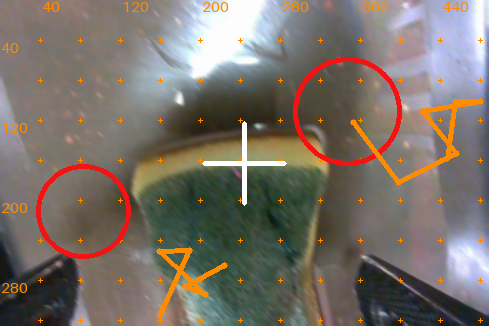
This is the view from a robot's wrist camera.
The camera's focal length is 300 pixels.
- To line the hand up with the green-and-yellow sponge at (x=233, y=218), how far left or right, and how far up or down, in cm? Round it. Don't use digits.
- right by zero centimetres / up by two centimetres
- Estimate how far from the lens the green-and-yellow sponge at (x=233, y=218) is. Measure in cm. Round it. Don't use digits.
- eight centimetres
